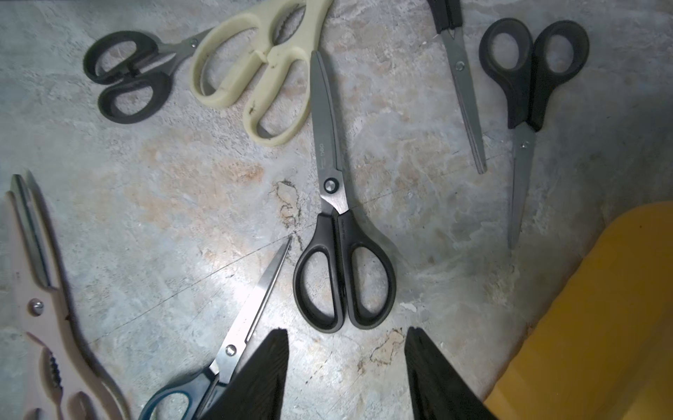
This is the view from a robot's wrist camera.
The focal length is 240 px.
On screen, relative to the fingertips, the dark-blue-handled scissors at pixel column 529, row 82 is higher.
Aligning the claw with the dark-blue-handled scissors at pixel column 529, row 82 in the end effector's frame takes 12.2 centimetres to the right and 8.7 centimetres up.
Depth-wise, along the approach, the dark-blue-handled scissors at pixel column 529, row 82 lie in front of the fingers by 11.2 centimetres.
